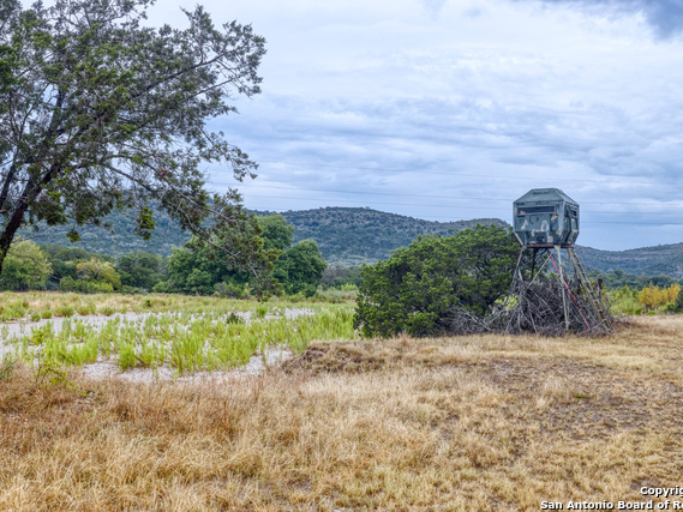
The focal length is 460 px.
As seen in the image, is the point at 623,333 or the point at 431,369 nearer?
the point at 431,369

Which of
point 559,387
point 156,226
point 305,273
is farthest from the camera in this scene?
point 305,273

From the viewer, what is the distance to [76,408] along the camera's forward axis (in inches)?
229

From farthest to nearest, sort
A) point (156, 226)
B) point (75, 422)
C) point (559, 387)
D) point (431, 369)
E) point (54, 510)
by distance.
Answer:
point (431, 369), point (559, 387), point (156, 226), point (75, 422), point (54, 510)

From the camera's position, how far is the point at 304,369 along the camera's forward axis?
34.0ft

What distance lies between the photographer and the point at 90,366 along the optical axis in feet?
35.9

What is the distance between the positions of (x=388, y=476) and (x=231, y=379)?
13.9 ft

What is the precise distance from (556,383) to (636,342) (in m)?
6.17

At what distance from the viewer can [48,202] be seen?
5116 mm

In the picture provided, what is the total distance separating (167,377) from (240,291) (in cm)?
3022

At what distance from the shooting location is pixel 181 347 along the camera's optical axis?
11906mm

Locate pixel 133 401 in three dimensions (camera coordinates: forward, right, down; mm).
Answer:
(5967, -2644, 1854)

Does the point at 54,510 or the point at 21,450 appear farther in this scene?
the point at 21,450

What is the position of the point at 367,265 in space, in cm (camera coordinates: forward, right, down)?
(1576, 91, 33)

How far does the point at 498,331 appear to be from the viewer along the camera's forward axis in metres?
14.0

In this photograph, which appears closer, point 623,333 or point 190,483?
point 190,483

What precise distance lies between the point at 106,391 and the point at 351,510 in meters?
4.45

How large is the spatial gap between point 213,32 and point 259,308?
17607 millimetres

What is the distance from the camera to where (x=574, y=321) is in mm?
13983

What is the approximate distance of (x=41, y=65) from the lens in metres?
5.48

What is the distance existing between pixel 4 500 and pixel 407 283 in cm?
1206

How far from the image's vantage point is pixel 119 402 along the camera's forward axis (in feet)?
19.4

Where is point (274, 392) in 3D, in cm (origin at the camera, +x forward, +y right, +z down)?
(716, -103, 211)
